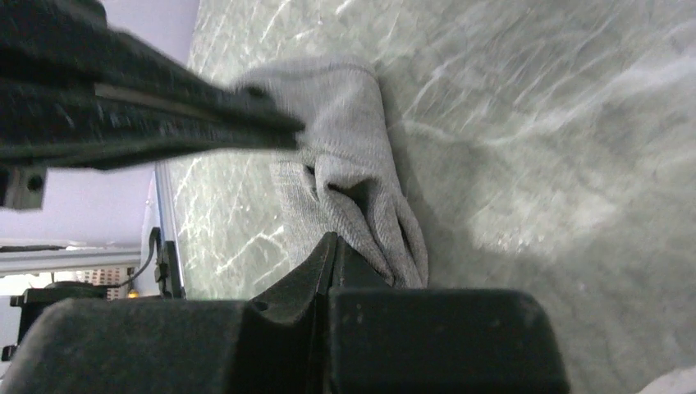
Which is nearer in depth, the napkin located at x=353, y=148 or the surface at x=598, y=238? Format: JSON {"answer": "surface at x=598, y=238"}
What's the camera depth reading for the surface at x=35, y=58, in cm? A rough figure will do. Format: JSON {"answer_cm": 8}
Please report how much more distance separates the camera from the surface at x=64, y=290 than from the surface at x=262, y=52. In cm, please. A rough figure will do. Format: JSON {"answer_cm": 10}
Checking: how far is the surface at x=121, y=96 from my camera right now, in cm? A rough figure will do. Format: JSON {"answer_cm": 9}
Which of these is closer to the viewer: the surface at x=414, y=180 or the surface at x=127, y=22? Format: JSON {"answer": "surface at x=414, y=180"}
